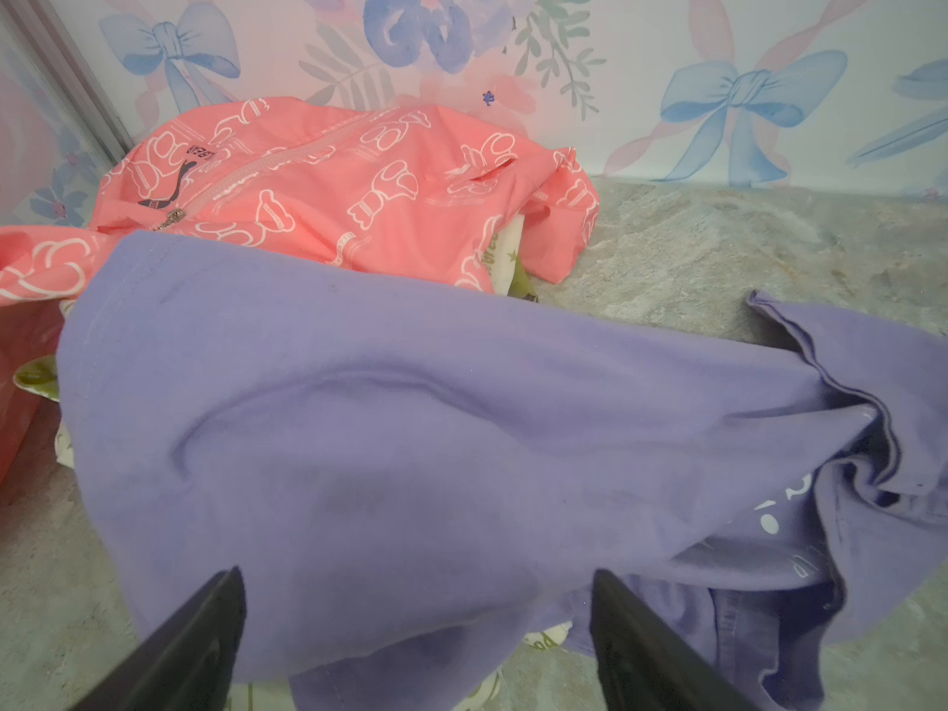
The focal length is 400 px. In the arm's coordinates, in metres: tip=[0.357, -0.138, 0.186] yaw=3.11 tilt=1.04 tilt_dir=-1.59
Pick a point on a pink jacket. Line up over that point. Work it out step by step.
Pink jacket: pixel (346, 191)
Where the gripper would land: (413, 606)
Offset right in the image ≈ -0.047 m
Offset up in the image ≈ 0.257 m
Image right, in the arm's axes = (cos(yaw), sin(yaw)) = (cos(3.11), sin(3.11)) = (-1.000, 0.032)
Image up, in the arm's axes = (-sin(yaw), cos(yaw)) = (-0.032, -1.000)
Move = offset right · image right + offset up · image up = -0.047 · (-1.000, 0.032) + 0.257 · (-0.032, -1.000) = (0.039, -0.259) m
Goal = tip + move = (0.357, -0.138) + (0.039, -0.259) = (0.396, -0.397) m
Length of the move = √(0.039² + (-0.259)²) = 0.262 m
Lined up to begin with (within 0.02 m)? 0.262 ≥ 0.02, so no
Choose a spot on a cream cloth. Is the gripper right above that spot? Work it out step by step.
Cream cloth: pixel (507, 250)
Where the gripper would land: (413, 606)
Offset right in the image ≈ 0.079 m
Offset up in the image ≈ 0.238 m
Image right, in the arm's axes = (cos(yaw), sin(yaw)) = (cos(3.11), sin(3.11)) = (-1.000, 0.032)
Image up, in the arm's axes = (-sin(yaw), cos(yaw)) = (-0.032, -1.000)
Move = offset right · image right + offset up · image up = 0.079 · (-1.000, 0.032) + 0.238 · (-0.032, -1.000) = (-0.087, -0.235) m
Goal = tip + move = (0.357, -0.138) + (-0.087, -0.235) = (0.270, -0.373) m
Length of the move = √((-0.087)² + (-0.235)²) = 0.251 m
Lined up (within 0.02 m)? 0.251 ≥ 0.02, so no
